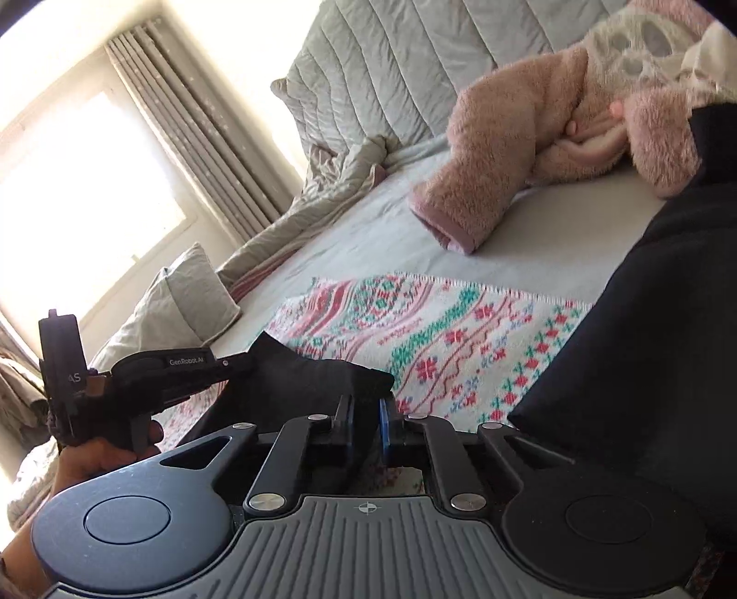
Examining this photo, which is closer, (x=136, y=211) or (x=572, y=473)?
(x=572, y=473)

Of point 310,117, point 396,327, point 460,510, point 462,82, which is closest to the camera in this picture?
point 460,510

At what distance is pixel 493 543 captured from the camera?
0.045 m

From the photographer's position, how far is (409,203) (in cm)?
27.6

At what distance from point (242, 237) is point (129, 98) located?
4.730 ft

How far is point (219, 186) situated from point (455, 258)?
212.1cm

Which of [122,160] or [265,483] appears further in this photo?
[122,160]

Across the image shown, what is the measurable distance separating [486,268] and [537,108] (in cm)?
21.2

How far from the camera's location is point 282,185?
220.3 cm

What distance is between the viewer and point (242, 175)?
6.623ft

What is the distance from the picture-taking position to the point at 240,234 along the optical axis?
80.75 inches

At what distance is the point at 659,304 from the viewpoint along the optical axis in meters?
0.097

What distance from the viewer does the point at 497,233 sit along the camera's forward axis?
286mm

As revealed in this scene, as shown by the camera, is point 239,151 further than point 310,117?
Yes

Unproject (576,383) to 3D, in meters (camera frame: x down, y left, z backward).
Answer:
(0.021, -0.070, -0.099)

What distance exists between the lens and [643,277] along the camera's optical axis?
110 millimetres

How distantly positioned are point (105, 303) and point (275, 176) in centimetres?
147.2

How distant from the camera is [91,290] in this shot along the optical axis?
180.3 centimetres

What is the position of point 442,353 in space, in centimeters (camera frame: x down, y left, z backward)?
(2.0, -4.3, -19.8)

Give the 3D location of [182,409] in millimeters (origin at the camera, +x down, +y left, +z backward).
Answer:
(124, 260, -412)

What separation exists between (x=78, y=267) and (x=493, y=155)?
102.85 inches

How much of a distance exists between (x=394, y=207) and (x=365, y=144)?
463 millimetres

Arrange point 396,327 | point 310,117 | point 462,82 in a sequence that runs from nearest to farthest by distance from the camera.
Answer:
point 396,327, point 462,82, point 310,117
